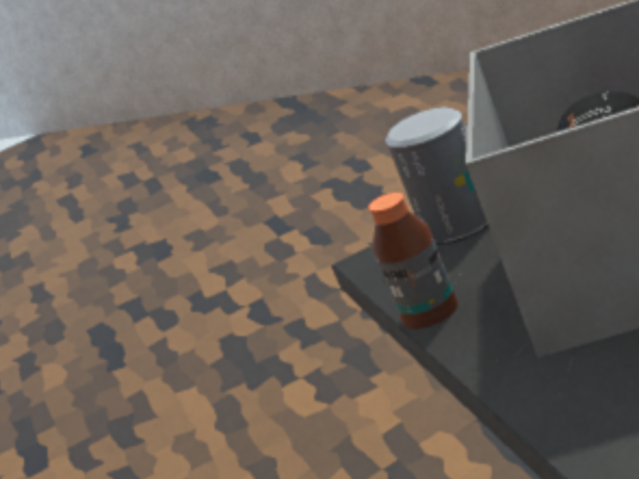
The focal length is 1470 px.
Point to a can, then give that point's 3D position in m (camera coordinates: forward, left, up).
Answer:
(438, 174), at (1.337, -0.109, 0.059)

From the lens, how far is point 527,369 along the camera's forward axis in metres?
1.109

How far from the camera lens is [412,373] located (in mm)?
2776

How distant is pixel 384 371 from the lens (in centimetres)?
282.7

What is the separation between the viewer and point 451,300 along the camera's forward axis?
124.0 cm

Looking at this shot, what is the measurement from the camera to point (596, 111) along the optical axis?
120.0cm

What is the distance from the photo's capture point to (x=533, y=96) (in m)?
1.297

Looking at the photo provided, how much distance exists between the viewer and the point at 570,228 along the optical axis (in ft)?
3.512
